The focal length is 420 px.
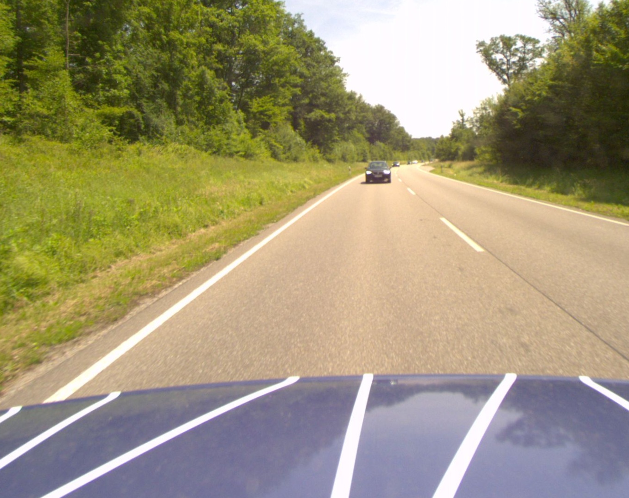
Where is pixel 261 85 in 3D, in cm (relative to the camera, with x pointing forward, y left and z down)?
(5342, 689, -2125)

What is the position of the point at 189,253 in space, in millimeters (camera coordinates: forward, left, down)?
(8745, 2357, 30)

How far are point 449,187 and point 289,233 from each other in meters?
15.4

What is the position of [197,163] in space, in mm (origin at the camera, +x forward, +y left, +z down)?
(24327, 6455, -4874)

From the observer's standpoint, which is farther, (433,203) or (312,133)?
(312,133)

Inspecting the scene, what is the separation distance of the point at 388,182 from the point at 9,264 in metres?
24.0

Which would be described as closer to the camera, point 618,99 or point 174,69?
point 618,99

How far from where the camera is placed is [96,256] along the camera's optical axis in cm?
799

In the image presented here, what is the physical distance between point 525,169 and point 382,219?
21.1m

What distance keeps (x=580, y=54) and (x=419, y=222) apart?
1887cm

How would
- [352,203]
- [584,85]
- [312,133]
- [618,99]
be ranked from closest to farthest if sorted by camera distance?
[352,203], [618,99], [584,85], [312,133]

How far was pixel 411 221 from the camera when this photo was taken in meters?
11.1

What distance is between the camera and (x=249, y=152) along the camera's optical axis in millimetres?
34121

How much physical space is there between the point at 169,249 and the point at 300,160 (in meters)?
41.2

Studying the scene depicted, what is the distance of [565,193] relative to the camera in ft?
54.5

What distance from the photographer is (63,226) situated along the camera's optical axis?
9.62 metres

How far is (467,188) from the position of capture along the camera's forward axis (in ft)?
71.7

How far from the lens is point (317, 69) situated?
213 ft

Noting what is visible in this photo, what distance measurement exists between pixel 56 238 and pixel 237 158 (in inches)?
976

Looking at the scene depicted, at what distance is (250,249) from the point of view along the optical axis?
8.69m

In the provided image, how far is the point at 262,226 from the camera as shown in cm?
1131

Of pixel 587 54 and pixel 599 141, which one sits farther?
pixel 599 141

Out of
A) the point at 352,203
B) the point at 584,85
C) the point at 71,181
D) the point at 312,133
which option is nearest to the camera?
the point at 71,181
